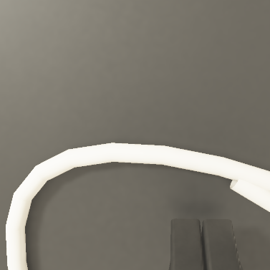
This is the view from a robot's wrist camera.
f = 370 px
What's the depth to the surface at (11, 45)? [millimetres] The distance from the camera to the surface at (11, 45) is 123 millimetres.
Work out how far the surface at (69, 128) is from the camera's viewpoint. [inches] Along the camera's viewing axis, the surface at (69, 128) is 4.9 inches out.
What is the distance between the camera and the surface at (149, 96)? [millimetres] The range from the camera to the surface at (149, 96) is 120 millimetres.
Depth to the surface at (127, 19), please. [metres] Along the camera's viewing axis, the surface at (127, 19) is 0.117 metres out.
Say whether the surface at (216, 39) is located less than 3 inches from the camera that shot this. No
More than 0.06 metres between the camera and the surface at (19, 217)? Yes
